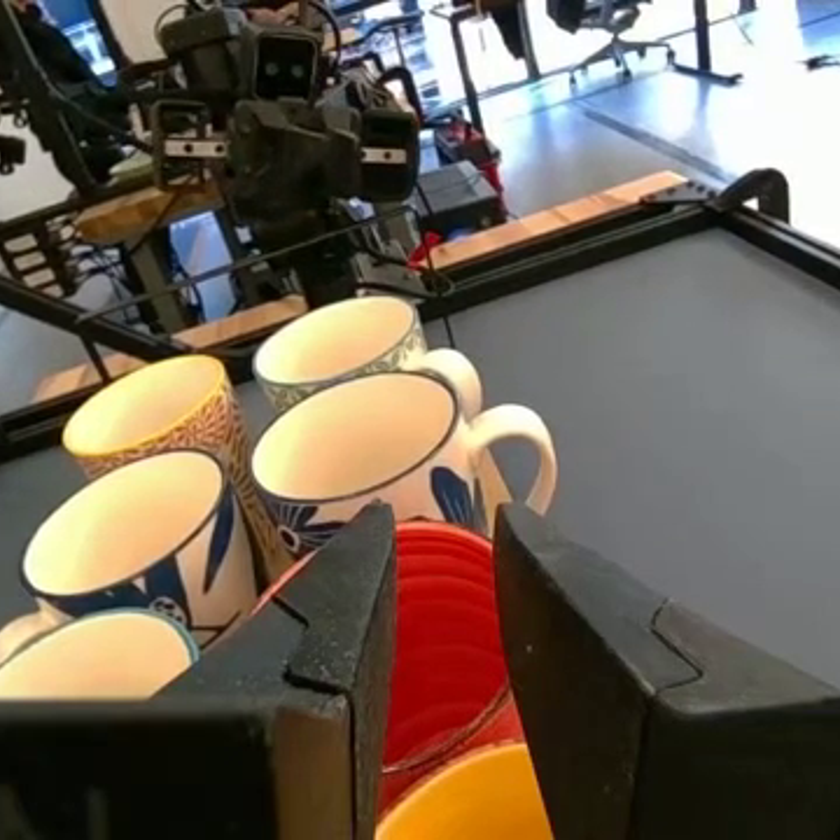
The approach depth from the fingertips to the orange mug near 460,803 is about 3.7cm.
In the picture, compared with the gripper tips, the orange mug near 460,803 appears lower.
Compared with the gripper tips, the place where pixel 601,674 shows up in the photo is lower.
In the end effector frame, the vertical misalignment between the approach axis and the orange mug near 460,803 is 8.9cm down.
